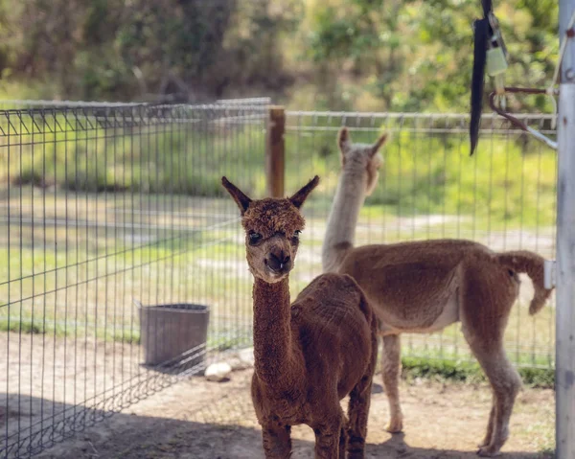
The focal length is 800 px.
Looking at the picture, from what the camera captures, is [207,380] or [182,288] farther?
[182,288]

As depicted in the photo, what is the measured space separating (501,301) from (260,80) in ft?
59.5

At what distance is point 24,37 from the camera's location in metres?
21.0

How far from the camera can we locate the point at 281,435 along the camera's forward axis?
3662mm

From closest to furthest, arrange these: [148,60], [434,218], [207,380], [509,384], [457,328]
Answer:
[509,384] < [207,380] < [457,328] < [434,218] < [148,60]

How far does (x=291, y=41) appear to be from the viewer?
881 inches

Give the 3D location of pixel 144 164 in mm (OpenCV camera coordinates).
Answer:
(-2939, -1337, 16469)

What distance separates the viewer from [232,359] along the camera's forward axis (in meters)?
6.77

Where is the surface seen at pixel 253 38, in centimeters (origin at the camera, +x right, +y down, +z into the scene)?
(-93, -524, 2205)

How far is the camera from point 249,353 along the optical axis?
6836 mm

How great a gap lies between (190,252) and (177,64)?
38.3 feet

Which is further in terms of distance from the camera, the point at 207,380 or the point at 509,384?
the point at 207,380

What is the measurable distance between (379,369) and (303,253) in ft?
11.9

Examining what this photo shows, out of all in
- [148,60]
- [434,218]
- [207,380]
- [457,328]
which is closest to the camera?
[207,380]

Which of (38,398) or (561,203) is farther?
(38,398)

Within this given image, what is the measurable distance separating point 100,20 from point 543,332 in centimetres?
1771

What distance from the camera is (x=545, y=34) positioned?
11219 millimetres

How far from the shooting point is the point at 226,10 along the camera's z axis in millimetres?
21609

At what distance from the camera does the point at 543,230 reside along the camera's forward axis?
11375mm

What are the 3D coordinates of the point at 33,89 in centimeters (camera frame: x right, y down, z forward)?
(-623, -343, 1967)

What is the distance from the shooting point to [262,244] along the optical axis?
10.7 ft

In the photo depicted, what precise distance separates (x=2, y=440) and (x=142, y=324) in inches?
75.6

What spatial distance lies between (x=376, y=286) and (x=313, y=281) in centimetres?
102
